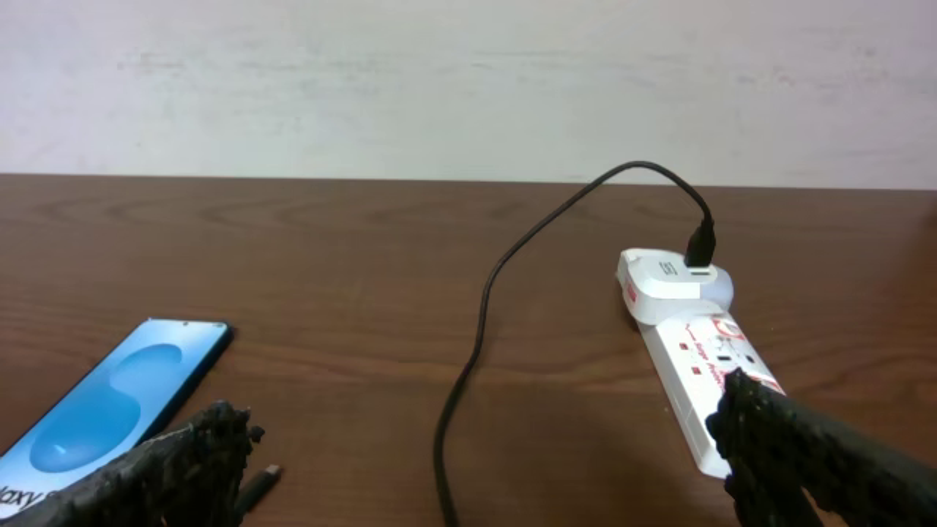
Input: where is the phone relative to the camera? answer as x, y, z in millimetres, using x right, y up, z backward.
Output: (-215, -91, -294)
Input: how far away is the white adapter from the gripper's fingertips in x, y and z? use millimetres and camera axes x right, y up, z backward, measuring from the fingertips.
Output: (152, 9, -240)
